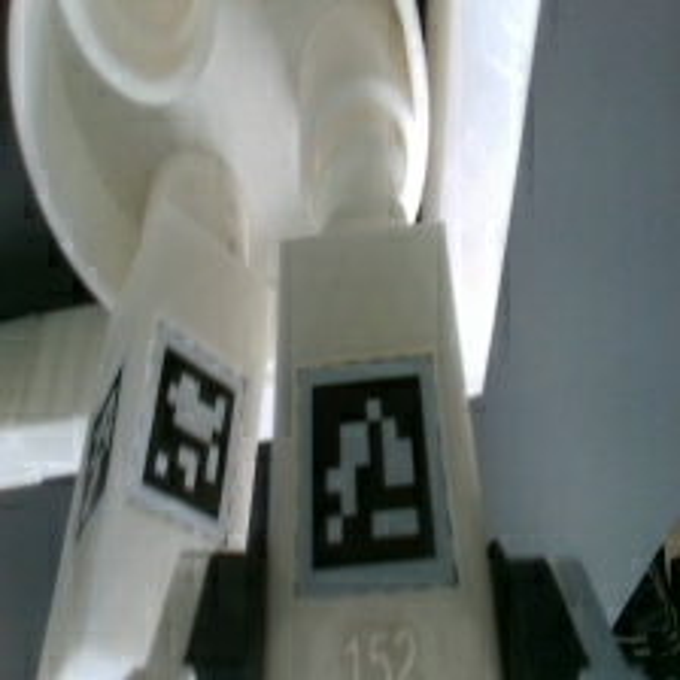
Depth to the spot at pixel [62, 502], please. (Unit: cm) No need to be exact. 26
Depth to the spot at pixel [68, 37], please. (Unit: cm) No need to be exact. 12
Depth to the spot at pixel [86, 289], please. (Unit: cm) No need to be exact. 19
